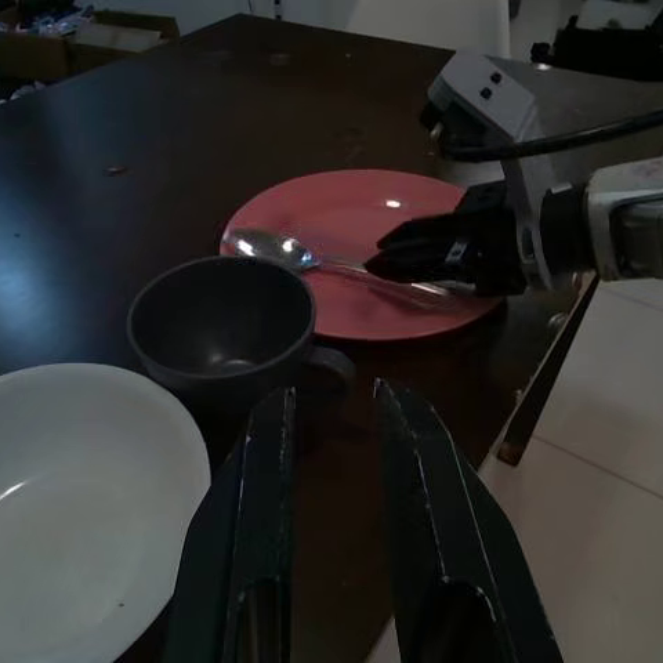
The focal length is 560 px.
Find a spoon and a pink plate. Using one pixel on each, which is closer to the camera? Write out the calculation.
Spoon: at (253, 242), depth ≈ 42.4 cm
Pink plate: at (339, 213), depth ≈ 46.7 cm
Depths: 42.4 < 46.7
Closer to the camera: spoon
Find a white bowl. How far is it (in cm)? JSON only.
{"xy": [13, 528], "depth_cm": 25.8}
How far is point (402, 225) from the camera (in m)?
0.386
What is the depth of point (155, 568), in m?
0.231
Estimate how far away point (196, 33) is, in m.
0.893
